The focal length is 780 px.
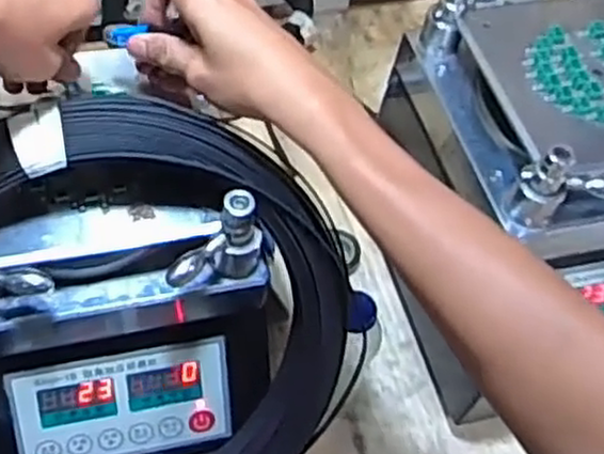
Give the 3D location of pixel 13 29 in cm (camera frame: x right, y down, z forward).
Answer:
(-14.2, -9.7, 37.5)

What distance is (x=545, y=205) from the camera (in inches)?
22.10

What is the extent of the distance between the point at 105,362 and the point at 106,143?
0.539 ft

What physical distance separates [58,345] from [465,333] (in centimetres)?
30.5

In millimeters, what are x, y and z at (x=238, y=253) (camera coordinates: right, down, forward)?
(-41, 17, 502)

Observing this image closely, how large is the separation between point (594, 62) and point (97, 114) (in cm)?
39.4

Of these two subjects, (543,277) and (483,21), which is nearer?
(543,277)

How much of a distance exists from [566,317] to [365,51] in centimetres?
67.5

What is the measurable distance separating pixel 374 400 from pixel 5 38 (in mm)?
496

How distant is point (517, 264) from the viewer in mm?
404

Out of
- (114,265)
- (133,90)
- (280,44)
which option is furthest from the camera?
(133,90)

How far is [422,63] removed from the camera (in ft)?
2.20

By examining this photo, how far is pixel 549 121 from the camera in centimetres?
59.8

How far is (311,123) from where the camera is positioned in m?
0.44

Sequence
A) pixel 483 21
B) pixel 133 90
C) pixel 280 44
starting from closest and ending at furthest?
pixel 280 44 < pixel 133 90 < pixel 483 21

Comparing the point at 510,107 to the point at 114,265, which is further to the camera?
the point at 510,107

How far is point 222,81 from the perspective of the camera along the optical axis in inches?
18.14

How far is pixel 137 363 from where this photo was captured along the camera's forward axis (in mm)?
547

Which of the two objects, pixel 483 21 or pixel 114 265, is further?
pixel 483 21

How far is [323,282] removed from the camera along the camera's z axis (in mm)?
521

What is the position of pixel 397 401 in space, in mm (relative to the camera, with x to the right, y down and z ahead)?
(88, 163, 746)

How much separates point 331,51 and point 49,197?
1.909 feet

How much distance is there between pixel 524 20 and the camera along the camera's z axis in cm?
64.9
